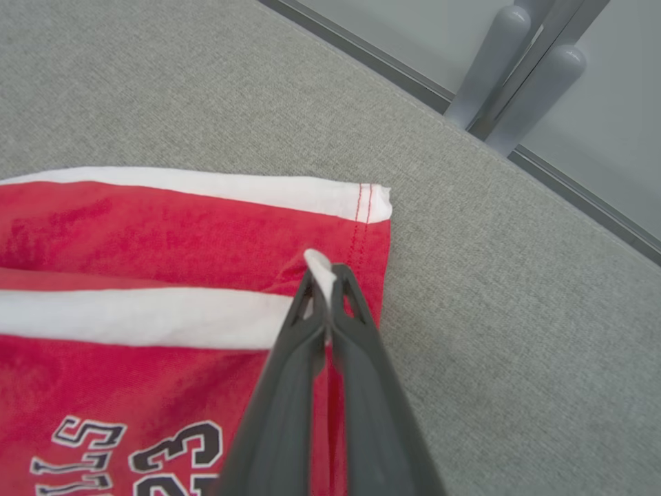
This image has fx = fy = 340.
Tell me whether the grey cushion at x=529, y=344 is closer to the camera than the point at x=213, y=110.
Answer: yes
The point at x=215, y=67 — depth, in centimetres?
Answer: 20.0 centimetres
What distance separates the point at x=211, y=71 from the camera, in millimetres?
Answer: 199 millimetres
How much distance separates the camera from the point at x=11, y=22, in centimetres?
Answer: 20.2 centimetres
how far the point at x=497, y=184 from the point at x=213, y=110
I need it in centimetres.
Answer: 16.2 centimetres
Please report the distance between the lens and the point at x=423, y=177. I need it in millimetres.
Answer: 189 millimetres
